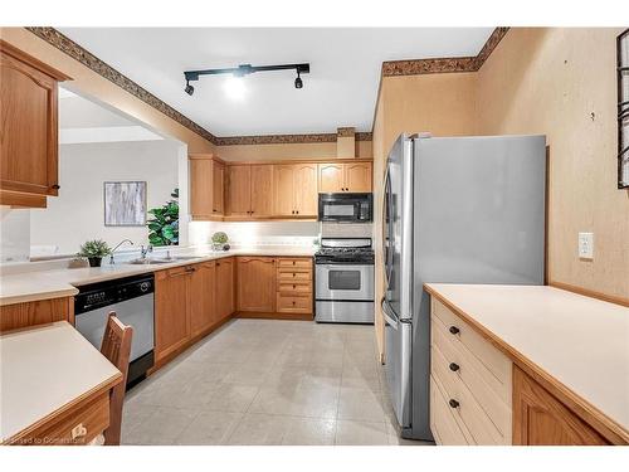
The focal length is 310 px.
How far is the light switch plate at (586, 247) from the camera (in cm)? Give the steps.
Endpoints: (586, 232), (585, 260)
Real size ≈ 12.3 cm
Size in the image = √((586 - 585)² + (260 - 232)²) = 28 px
Depth = focal length · real size / size in the image = 310 · 12.3 / 28 = 136.2 cm
